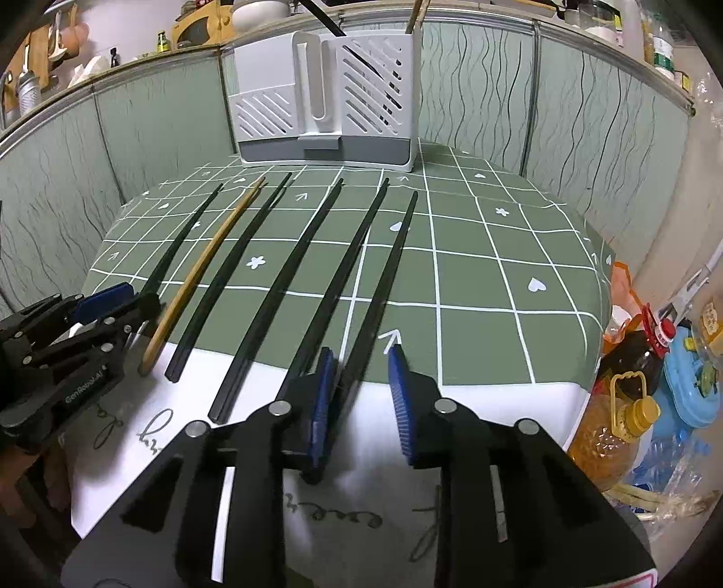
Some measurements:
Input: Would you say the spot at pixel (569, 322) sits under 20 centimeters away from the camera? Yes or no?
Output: yes
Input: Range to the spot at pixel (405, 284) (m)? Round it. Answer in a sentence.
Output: The depth of the spot at pixel (405, 284) is 0.16 meters.
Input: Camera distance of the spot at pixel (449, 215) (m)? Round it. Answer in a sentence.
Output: The estimated depth of the spot at pixel (449, 215) from the camera is 0.22 meters.
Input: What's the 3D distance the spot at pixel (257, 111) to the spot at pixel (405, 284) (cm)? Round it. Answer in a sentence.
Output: A string stretched from the spot at pixel (257, 111) to the spot at pixel (405, 284) would measure 30 centimeters.
